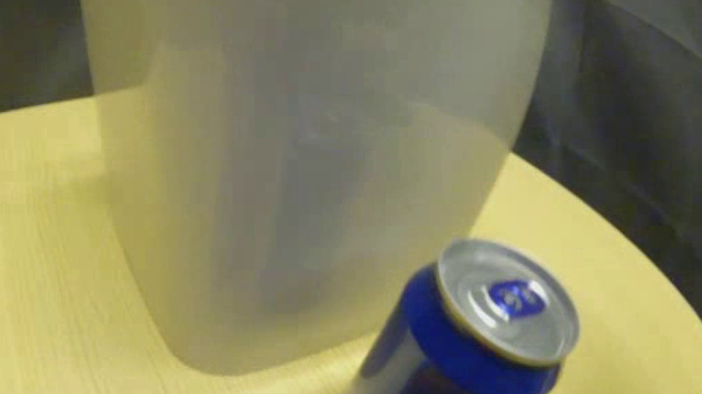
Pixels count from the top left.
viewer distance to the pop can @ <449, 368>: 4.5 in
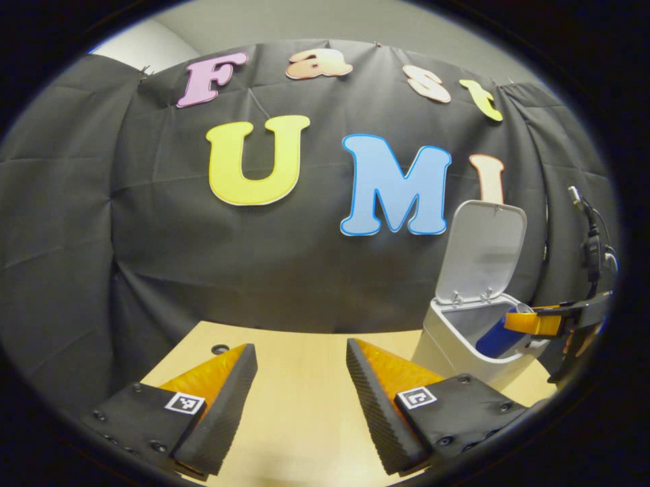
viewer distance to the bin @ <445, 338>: 10.6 in
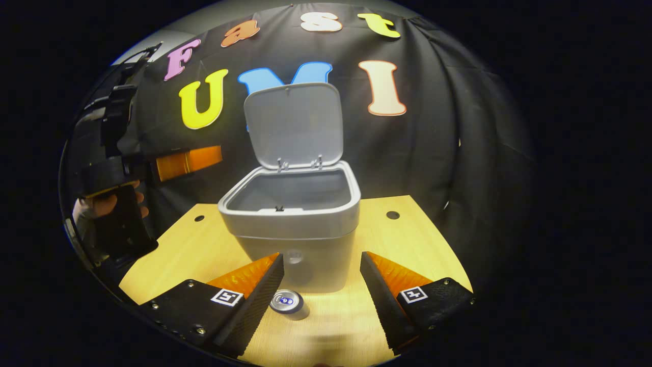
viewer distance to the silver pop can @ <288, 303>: 7.4 in
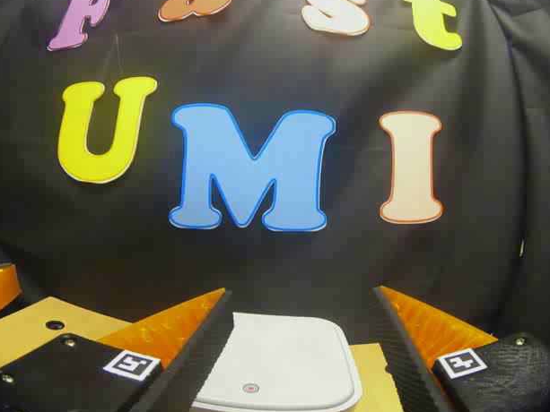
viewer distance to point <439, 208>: 24.8 in
